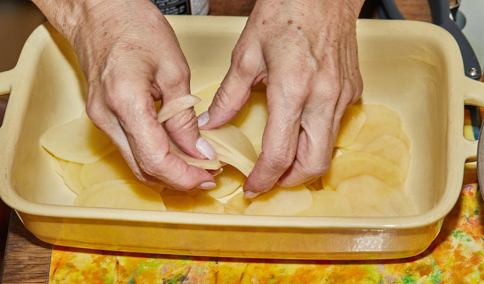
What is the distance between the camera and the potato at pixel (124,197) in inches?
15.8in
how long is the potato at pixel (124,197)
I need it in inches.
2.4in
